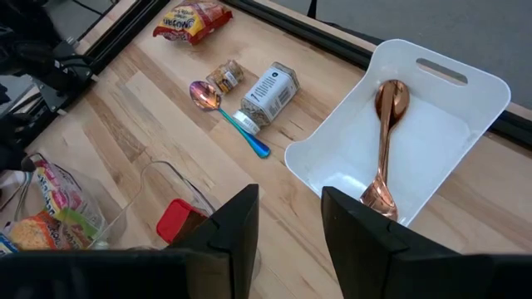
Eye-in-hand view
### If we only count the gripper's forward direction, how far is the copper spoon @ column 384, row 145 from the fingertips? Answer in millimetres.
210 mm

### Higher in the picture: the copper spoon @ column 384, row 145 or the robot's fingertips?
The copper spoon @ column 384, row 145

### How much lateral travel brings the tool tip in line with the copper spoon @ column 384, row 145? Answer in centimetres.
Right by 13.1 cm

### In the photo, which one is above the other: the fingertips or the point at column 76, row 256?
The fingertips

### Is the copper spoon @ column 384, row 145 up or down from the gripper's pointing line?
Down

